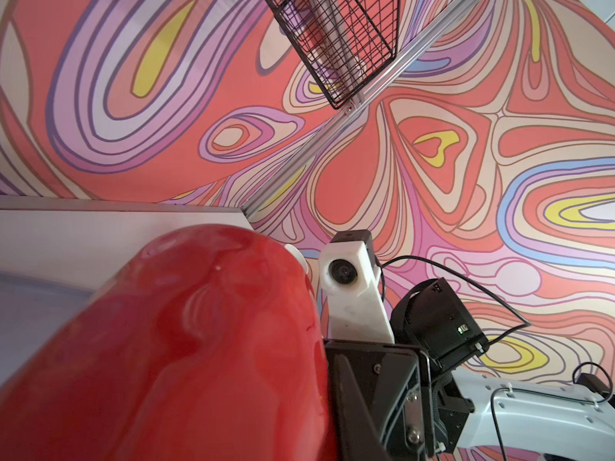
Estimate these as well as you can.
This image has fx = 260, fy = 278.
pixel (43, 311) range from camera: 29 centimeters
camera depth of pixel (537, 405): 27 centimeters
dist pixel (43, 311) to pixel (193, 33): 35 centimeters
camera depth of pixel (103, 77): 32 centimeters
